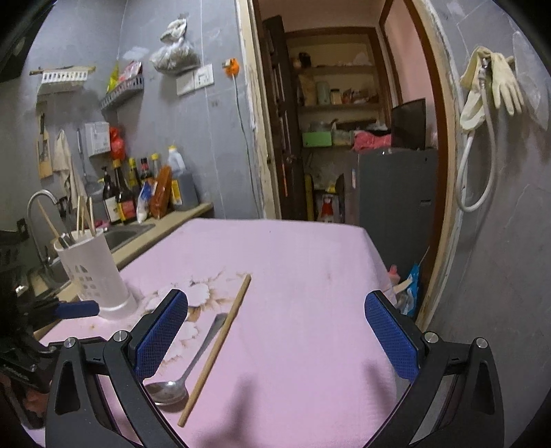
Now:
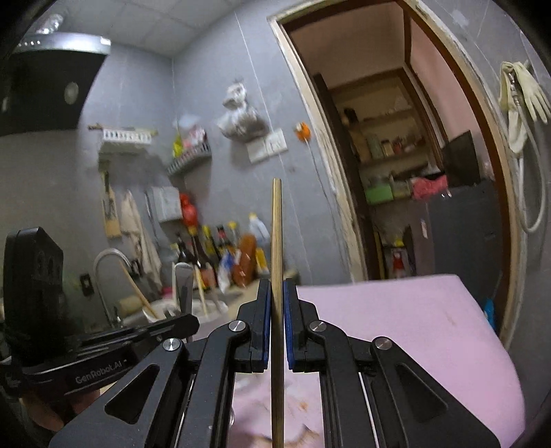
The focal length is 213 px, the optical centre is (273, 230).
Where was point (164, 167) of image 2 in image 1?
[99, 102]
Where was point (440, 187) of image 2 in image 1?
[382, 145]
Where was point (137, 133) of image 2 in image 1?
[74, 72]
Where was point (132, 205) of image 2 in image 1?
[64, 144]
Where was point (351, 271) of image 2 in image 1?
[263, 207]
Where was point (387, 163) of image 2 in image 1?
[332, 111]
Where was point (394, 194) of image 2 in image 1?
[334, 142]
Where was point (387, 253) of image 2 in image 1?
[318, 198]
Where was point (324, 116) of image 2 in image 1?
[259, 55]
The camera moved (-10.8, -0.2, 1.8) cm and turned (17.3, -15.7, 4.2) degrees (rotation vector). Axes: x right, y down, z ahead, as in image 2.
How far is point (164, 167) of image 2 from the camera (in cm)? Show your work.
Match in image 1: (99, 102)
Lens distortion: too large to triangulate
Depth by eye ≈ 97.9 cm
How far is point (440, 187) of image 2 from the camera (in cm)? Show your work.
Match in image 1: (382, 145)
Lens distortion: too large to triangulate
Depth by eye ≈ 117.9 cm
